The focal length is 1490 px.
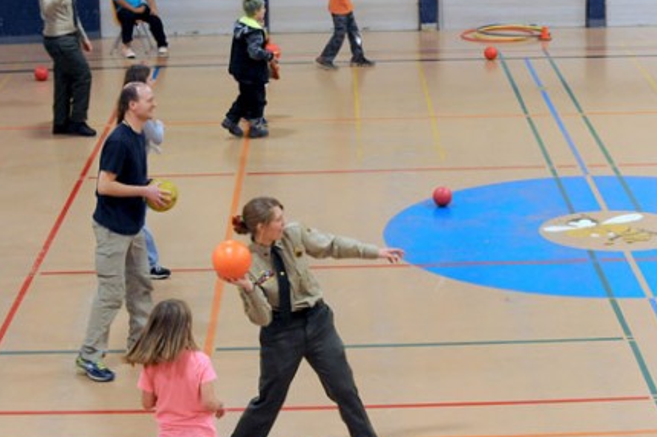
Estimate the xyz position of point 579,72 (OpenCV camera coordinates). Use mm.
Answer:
(3568, -2072, 21076)

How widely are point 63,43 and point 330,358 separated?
9694 mm

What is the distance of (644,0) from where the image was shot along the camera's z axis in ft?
82.4

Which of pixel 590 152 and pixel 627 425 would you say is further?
pixel 590 152

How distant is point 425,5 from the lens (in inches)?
989

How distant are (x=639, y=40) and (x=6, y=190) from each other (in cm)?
1165

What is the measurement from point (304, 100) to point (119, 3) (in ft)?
15.5

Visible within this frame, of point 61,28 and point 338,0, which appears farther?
point 338,0

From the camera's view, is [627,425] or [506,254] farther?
[506,254]

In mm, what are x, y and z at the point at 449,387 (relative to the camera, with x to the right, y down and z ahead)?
(859, 1194, 10537)

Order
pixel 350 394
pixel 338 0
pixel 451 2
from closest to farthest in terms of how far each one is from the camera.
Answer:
pixel 350 394 → pixel 338 0 → pixel 451 2

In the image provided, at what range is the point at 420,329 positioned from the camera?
11697 mm

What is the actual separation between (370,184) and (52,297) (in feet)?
14.0

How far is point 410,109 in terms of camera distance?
1911 cm

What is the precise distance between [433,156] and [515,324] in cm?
536

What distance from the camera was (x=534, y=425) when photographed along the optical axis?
9880 millimetres

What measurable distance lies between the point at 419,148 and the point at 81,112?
4155 millimetres

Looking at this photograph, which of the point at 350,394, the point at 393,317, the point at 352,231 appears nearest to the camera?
the point at 350,394

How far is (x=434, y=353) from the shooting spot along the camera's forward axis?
1116 centimetres

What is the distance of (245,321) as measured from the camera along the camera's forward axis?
1197 cm

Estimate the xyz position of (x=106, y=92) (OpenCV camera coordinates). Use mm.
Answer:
(-3055, -1734, 20619)

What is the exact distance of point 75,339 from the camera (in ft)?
38.6

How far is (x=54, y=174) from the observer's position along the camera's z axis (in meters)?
16.5
